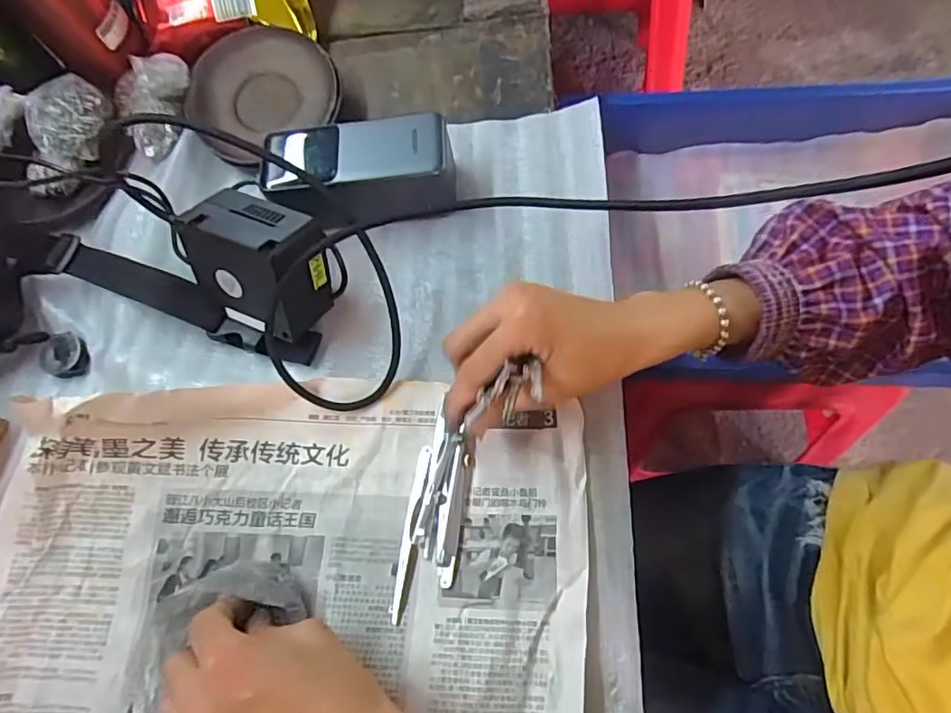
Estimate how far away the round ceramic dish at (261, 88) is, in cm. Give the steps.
Edges: (192, 124), (322, 47)
Physical size ≈ 11.6 cm
Size in the image = sqrt((322 - 192)^2 + (124 - 47)^2) = 151 px
Focal length ≈ 580 px
Distance from the camera = focal length * physical size / size in the image = 580 * 11.6 / 151 = 44.6 cm
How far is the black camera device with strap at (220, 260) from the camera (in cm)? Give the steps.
Edges: (58, 249), (317, 352)
Physical size ≈ 18.1 cm
Size in the image = sqrt((317 - 58)^2 + (352 - 249)^2) = 279 px
Distance from the camera = focal length * physical size / size in the image = 580 * 18.1 / 279 = 37.6 cm
